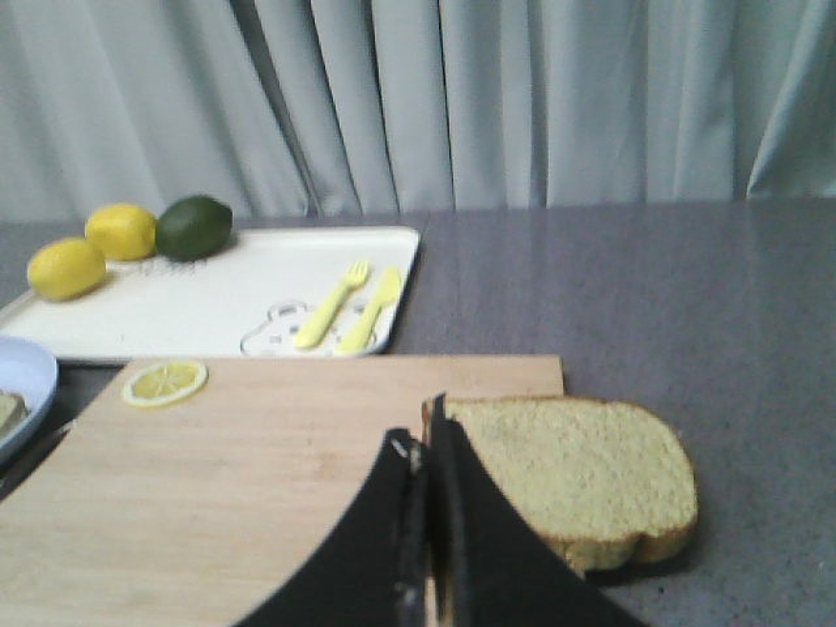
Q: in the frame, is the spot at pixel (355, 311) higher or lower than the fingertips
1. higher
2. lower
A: 1.
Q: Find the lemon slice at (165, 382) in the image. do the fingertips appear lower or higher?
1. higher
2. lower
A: 2.
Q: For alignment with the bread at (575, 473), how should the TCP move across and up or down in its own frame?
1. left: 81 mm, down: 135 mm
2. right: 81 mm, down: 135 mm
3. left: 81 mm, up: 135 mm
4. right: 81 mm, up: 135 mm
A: 2.
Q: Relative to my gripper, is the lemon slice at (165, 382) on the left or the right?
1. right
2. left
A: 2.
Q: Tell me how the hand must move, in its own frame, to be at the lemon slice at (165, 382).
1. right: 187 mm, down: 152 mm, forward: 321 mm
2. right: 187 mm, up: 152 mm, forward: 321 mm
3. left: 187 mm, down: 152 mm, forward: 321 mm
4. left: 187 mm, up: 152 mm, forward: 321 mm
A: 3.
